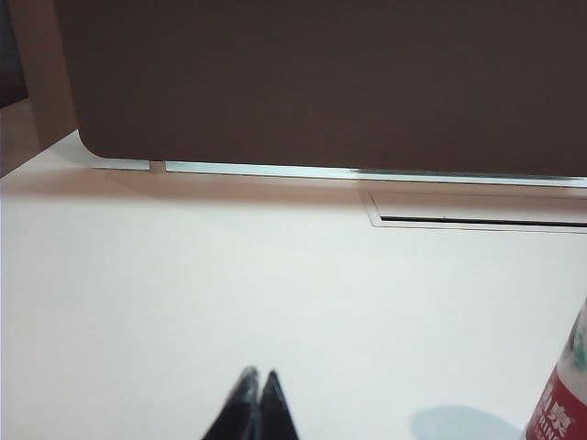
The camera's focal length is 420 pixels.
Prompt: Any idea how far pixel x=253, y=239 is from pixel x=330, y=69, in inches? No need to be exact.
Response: The distance of pixel x=253, y=239 from pixel x=330, y=69 is about 11in.

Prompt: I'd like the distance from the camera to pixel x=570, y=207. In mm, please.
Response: The range from the camera to pixel x=570, y=207 is 612mm.

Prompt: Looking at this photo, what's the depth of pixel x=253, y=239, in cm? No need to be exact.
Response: The depth of pixel x=253, y=239 is 49cm.

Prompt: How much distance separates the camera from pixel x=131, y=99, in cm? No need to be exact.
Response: From the lens, pixel x=131, y=99 is about 62cm away.

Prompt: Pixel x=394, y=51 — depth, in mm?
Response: The estimated depth of pixel x=394, y=51 from the camera is 565mm.

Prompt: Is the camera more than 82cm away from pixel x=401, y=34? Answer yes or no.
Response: no

